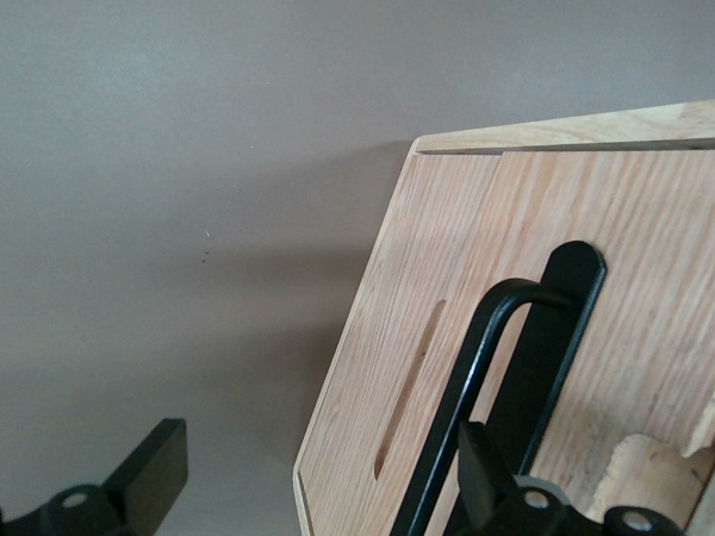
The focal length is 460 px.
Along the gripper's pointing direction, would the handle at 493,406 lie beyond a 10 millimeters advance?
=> Yes.
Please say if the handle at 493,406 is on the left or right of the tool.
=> Right.
